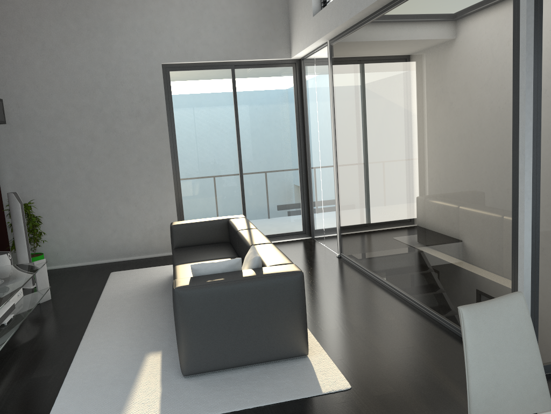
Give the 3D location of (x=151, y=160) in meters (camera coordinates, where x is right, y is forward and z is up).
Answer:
(-1.75, 6.73, 0.65)

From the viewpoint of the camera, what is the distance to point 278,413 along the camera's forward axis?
2.82 meters

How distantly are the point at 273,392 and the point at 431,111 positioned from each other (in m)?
2.39

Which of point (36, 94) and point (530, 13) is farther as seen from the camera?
point (36, 94)

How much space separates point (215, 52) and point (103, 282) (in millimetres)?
3466

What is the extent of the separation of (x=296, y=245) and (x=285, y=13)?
3.34m

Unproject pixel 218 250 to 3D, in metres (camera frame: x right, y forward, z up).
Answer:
(-0.64, 5.32, -0.48)

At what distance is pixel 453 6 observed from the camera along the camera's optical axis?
3331 millimetres

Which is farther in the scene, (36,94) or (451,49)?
(36,94)

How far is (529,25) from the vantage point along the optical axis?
269 cm

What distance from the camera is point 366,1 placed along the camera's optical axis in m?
4.33

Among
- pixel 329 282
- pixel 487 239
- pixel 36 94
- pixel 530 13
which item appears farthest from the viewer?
pixel 36 94

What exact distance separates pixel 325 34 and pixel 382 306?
3106mm

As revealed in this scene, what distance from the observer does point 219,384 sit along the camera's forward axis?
319 centimetres

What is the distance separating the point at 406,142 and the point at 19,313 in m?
3.89

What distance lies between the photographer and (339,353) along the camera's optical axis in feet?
11.6

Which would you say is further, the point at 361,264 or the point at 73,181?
the point at 73,181

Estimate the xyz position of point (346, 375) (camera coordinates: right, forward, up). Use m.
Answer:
(0.47, 3.20, -1.13)

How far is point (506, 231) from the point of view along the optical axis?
3027 millimetres

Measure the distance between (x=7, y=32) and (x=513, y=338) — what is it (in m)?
6.72

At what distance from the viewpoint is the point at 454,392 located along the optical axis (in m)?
2.91

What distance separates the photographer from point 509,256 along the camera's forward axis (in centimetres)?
302

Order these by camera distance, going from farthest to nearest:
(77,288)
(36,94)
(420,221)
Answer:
(36,94), (77,288), (420,221)
